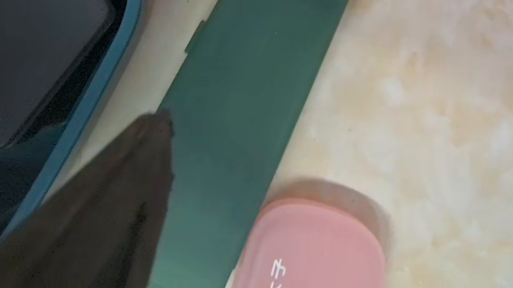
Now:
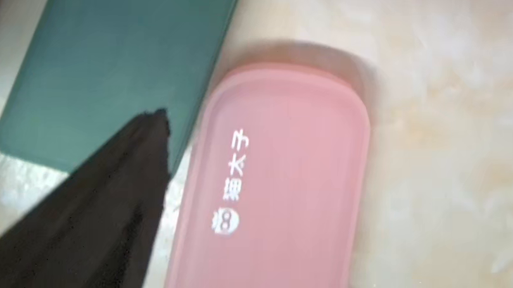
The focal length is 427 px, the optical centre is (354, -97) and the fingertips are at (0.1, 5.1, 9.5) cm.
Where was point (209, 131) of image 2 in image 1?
[254, 256]
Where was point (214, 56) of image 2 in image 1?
[267, 185]
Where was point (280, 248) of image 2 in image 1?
out of view
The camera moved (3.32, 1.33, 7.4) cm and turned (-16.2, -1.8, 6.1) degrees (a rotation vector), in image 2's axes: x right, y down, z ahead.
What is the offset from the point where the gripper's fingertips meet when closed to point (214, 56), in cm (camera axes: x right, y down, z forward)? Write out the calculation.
In image 1: (267, 185)
Lens distortion: small
With the camera's turn undone = (267, 185) rotated by (16.2, 1.8, -6.1) degrees = (312, 40)
Disparity in x = 312 - 214 = 98 px
Pixels from centre = 312 - 354 = -42 px
Depth = (focal length * move right - pixels from centre * move ahead) / disparity = (427 * 3.32 - (-42) * 7.4) / 98 = (1417.64 - (-310.8)) / 98 = 1728.44 / 98 = 17.6 cm
Right of the camera ≈ -5.8 cm
Down from the camera ≈ 6.0 cm
Offset = (right, down, depth) - fingertips = (-5.8, 6.0, 17.6) - (0.1, 5.1, 9.5) = (-5.9, 0.9, 8.1) cm
Between the fingers? no
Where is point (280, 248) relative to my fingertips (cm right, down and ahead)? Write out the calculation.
In image 1: out of view, so can't triangulate
Estimated depth ≈ 19.5 cm
Right of the camera ≈ -3.4 cm
Down from the camera ≈ 14.7 cm
Offset = (right, down, depth) - fingertips = (-3.4, 14.7, 19.5) - (0.1, 5.1, 9.5) = (-3.5, 9.6, 10.0) cm
Between the fingers? no
